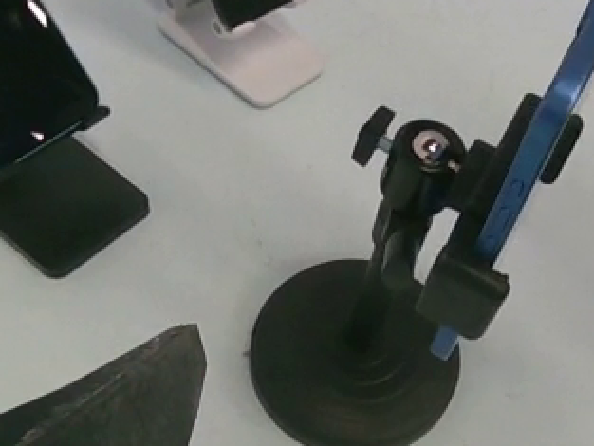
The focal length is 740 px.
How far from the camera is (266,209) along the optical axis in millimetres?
458

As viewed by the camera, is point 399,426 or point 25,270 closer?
point 399,426

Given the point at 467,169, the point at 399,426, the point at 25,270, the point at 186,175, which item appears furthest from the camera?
the point at 186,175

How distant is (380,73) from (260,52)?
85 mm

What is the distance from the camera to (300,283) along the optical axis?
418mm

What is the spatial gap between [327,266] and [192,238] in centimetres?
8.0

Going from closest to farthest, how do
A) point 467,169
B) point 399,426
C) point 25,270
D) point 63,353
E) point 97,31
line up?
point 467,169 → point 399,426 → point 63,353 → point 25,270 → point 97,31

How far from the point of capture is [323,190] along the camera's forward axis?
1.543 ft

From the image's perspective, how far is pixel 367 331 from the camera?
1.250 feet

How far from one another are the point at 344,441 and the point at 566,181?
24.3 centimetres

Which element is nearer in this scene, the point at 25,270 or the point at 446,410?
the point at 446,410

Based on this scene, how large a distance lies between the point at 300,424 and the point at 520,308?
15.1 cm

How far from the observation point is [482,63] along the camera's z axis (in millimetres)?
551

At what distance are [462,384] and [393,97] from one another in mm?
218

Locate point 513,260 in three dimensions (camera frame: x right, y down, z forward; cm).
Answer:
(13.4, 2.4, 44.8)

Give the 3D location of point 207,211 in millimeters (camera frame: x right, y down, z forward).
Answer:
(-51, -7, 455)

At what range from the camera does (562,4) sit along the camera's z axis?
603 millimetres

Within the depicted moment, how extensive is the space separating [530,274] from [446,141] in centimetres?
21.2

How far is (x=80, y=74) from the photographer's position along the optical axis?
404 millimetres

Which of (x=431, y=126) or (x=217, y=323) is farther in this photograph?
(x=217, y=323)

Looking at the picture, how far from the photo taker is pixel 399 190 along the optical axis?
260 mm

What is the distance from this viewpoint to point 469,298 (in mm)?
226

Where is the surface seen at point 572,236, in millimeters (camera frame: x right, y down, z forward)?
(178, 8, 461)
